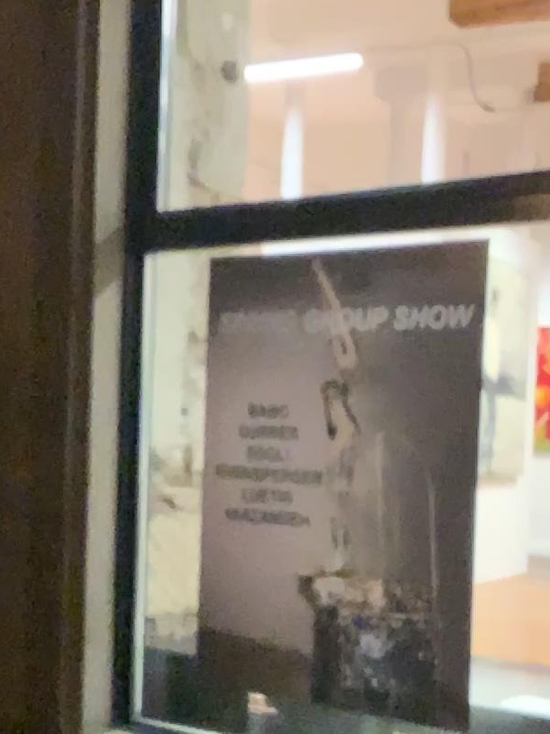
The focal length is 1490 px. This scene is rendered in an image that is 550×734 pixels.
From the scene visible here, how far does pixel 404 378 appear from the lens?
3.51 metres

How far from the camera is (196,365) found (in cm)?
437

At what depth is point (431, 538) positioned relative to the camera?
3.47m

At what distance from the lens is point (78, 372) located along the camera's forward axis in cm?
396

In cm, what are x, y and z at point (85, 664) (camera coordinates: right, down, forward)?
(-51, 80, 396)

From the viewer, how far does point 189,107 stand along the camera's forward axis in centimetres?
445

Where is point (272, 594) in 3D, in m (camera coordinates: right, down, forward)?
(-0.01, 0.58, 3.80)

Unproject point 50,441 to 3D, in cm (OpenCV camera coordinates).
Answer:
(-61, 20, 401)

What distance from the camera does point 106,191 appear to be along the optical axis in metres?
3.97

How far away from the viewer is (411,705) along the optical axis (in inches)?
138

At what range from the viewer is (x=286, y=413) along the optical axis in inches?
149

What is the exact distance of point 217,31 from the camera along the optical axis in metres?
4.50
